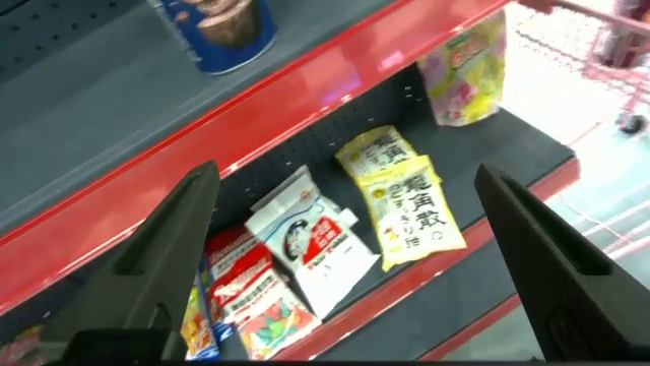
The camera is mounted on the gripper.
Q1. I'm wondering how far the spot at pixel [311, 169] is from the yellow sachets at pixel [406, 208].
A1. roughly 9 inches

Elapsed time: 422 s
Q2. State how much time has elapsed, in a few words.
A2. 422 seconds

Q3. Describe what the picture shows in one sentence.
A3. A black two-fingered gripper is pointed at dark shelves with red edges, which hold several colourful packets, including yellow, white and red ones.

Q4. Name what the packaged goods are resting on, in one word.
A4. Shelf

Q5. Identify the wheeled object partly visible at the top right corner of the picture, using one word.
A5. Cart

